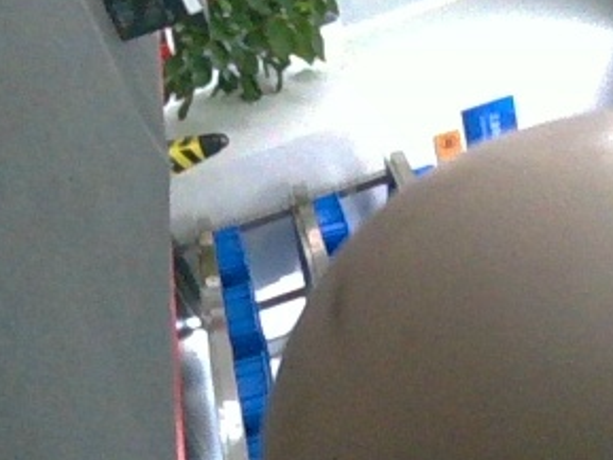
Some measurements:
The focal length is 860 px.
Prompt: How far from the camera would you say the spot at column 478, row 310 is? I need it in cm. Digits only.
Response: 6.4

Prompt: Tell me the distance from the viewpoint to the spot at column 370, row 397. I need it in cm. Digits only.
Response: 6.6

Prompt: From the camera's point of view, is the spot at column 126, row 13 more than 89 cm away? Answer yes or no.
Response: Yes.

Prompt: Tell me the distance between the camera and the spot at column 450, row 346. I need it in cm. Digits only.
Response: 6.4

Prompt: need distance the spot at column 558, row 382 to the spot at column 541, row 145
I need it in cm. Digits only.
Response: 2.3

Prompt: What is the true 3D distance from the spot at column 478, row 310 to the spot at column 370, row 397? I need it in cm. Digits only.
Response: 1.1

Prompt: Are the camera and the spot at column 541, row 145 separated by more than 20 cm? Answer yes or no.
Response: No.

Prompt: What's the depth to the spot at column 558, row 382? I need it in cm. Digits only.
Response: 6.0

